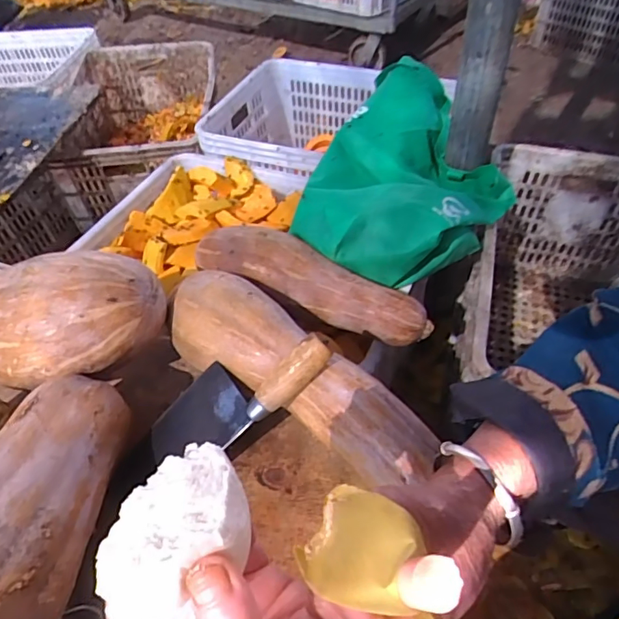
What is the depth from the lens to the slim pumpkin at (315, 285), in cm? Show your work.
Edges: (206, 234), (431, 332)
True span across the view ≈ 30.2 cm
Apparent span = √((431 - 206)² + (332 - 234)²) = 245 px
Focal length ≈ 500 px
Depth = focal length · true span / apparent span = 500 · 30.2 / 245 = 61.6 cm
